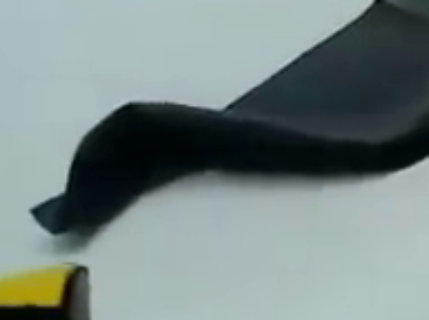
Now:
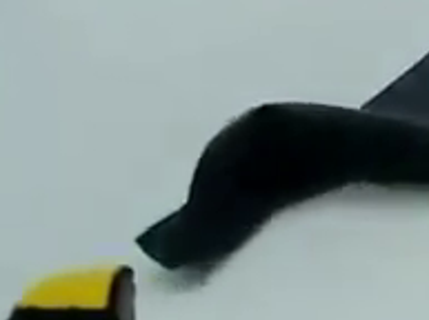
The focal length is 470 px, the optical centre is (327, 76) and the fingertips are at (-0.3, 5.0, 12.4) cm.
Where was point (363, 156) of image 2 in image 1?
[211, 150]
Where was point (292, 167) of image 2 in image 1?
[150, 159]
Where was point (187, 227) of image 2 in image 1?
[68, 209]
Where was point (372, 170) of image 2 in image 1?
[220, 162]
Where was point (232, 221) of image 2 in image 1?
[102, 204]
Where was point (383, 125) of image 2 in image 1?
[228, 124]
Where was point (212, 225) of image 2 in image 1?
[86, 209]
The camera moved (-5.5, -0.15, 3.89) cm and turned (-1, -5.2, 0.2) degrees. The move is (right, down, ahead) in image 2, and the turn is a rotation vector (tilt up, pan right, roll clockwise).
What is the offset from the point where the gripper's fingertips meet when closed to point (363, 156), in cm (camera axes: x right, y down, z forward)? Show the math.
Same point in image 1: (211, 150)
Lens distortion: small
With the camera's turn undone = (211, 150) rotated by (1, 5.2, -0.2) degrees = (256, 141)
Disparity in x = 256 - 363 = -107 px
Pixels from centre = 256 - 327 = -71 px
Depth = (focal length * move right - pixels from centre * move ahead) / disparity = (470 * (-5.5) - (-71) * 3.89) / (-107) = (-2585 - (-276.19)) / (-107) = -2308.81 / (-107) = 21.6 cm
Right of the camera = (x - centre x) * depth / focal length = (363 - 327) * 21.6 / 470 = 1.7 cm
Down from the camera = (y - centre y) * depth / focal length = (156 - 76) * 21.6 / 470 = 3.7 cm
Offset = (right, down, depth) - fingertips = (1.7, 3.7, 21.6) - (-0.3, 5.0, 12.4) = (2.0, -1.3, 9.2) cm
If I closed now, would that point be between the fingertips? no
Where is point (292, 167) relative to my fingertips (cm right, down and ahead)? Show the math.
Same point in image 1: (150, 159)
Lens distortion: too large to triangulate
Depth: about 20.7 cm
Right of the camera = (x - centre x) * depth / focal length = (292 - 327) * 20.7 / 470 = -1.5 cm
Down from the camera = (y - centre y) * depth / focal length = (167 - 76) * 20.7 / 470 = 4.0 cm
Offset = (right, down, depth) - fingertips = (-1.5, 4.0, 20.7) - (-0.3, 5.0, 12.4) = (-1.2, -1.0, 8.3) cm
If I closed now, would that point be between the fingertips? no
